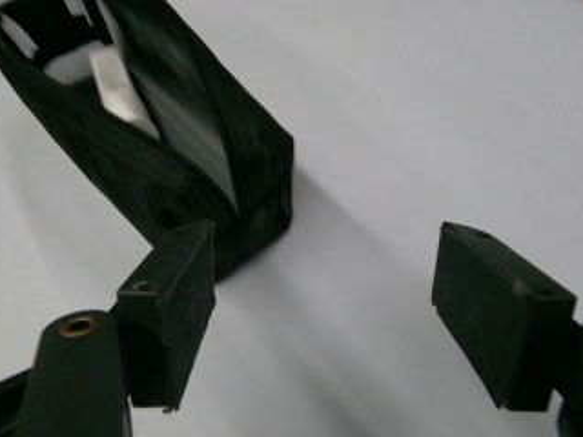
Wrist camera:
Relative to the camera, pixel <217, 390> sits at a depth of 15.6 cm.
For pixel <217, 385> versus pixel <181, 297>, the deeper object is pixel <217, 385>.
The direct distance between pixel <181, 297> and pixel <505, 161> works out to 19.4 cm.
